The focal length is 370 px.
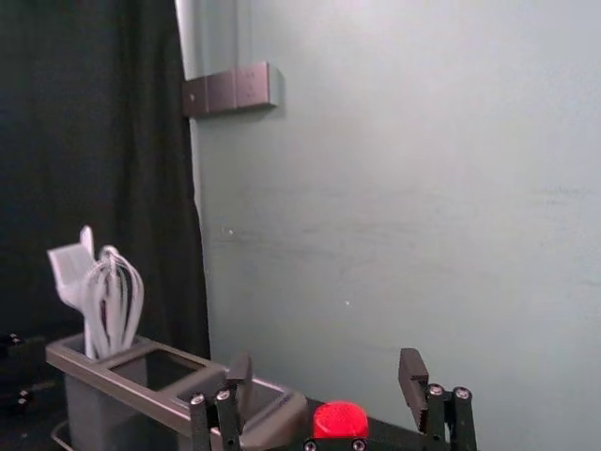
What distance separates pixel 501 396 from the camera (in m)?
0.669

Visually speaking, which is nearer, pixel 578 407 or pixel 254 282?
pixel 578 407

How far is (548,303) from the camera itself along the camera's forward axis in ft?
2.017

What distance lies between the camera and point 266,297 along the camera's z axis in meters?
0.914

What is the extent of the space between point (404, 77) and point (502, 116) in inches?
7.41

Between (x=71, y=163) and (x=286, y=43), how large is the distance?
53.4 centimetres

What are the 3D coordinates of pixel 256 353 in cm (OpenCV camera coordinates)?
(-11.0, 32.7, 94.8)

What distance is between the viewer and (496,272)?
651mm

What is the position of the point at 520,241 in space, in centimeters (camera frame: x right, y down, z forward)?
(37.7, 2.6, 62.6)

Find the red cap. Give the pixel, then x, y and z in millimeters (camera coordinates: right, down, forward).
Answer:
(340, 419), at (22, 104, 199)

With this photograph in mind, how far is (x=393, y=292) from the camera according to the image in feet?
2.460

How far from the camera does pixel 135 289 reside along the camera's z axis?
0.305m

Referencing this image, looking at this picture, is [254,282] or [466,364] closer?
[466,364]

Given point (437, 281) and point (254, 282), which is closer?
point (437, 281)

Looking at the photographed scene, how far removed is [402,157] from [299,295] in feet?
1.270

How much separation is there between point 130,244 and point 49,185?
0.215m

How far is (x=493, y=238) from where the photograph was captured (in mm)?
647

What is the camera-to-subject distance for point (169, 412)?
227 mm
